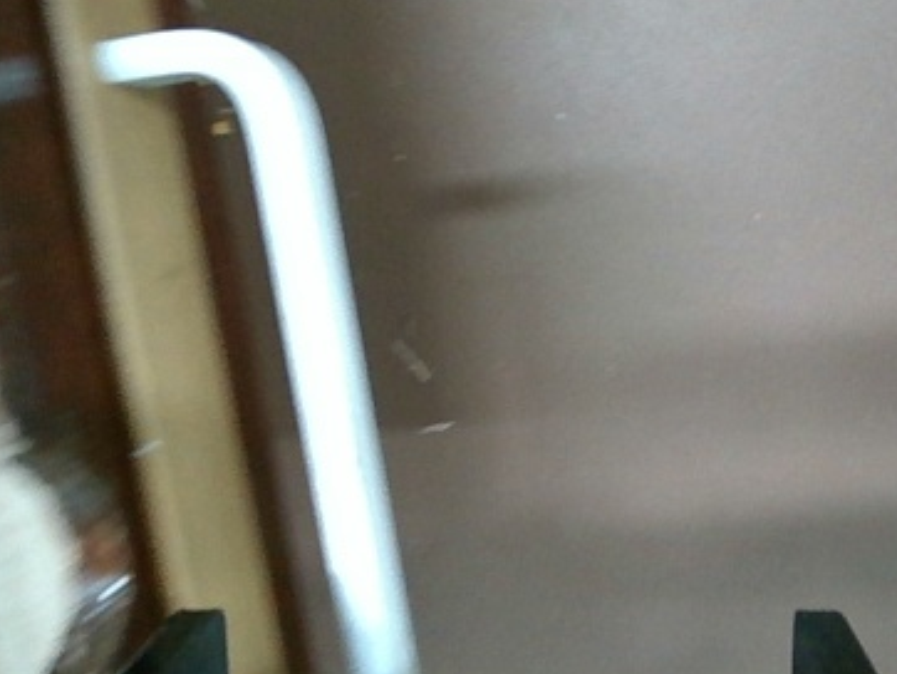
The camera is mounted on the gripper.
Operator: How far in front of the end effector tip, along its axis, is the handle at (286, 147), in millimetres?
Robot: 21 millimetres
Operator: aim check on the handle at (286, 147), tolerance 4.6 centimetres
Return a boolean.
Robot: false
